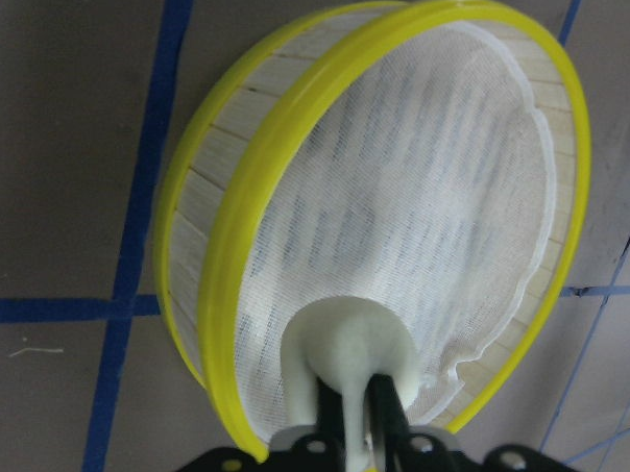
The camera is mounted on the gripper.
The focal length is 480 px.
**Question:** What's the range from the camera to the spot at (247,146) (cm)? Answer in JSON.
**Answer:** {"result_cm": 15.2}

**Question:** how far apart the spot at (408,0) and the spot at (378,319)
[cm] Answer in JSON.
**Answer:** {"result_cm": 15.5}

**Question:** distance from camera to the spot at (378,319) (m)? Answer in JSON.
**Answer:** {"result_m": 0.167}

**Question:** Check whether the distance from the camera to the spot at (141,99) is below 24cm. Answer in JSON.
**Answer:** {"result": true}

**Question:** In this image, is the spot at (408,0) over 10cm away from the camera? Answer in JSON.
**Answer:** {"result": true}

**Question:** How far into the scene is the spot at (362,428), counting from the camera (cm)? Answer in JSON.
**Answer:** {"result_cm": 14.5}

